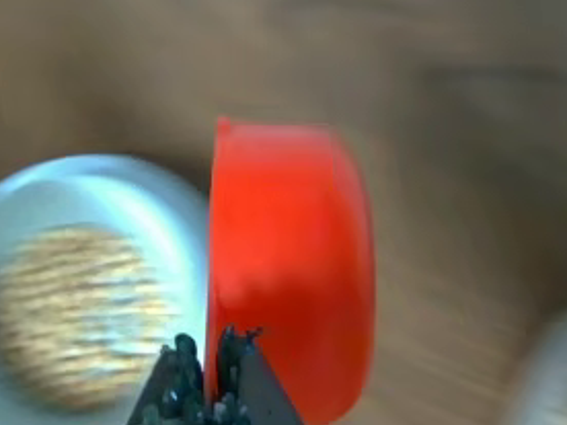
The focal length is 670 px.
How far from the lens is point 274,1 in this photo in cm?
42.6

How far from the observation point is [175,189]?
13.82 inches

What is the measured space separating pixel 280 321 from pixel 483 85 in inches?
14.12

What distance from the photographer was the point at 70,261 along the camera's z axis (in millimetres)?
324

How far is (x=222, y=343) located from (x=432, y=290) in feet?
1.039

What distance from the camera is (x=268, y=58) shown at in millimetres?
416

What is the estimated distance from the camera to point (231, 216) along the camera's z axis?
0.109 m

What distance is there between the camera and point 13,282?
1.040 ft

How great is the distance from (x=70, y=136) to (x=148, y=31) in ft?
0.276

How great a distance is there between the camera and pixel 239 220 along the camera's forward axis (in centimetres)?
10.9

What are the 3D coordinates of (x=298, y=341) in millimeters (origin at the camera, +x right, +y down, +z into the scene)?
(2, 21, 111)

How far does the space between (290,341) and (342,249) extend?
0.017 meters

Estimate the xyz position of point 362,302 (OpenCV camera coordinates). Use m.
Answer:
(0.013, 0.015, 0.115)

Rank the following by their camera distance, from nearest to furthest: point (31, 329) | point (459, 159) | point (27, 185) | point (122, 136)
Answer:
point (27, 185), point (31, 329), point (122, 136), point (459, 159)

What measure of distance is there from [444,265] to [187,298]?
15.7cm

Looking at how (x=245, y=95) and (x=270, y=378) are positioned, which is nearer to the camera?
(x=270, y=378)

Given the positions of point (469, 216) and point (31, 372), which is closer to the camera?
point (31, 372)

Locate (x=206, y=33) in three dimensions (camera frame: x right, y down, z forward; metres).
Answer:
(-0.049, -0.113, 0.414)

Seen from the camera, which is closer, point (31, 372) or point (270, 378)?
point (270, 378)

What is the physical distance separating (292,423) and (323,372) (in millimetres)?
41

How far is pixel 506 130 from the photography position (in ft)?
1.397

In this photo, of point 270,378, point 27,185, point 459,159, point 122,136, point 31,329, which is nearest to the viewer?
point 270,378

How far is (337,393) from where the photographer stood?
0.117 m
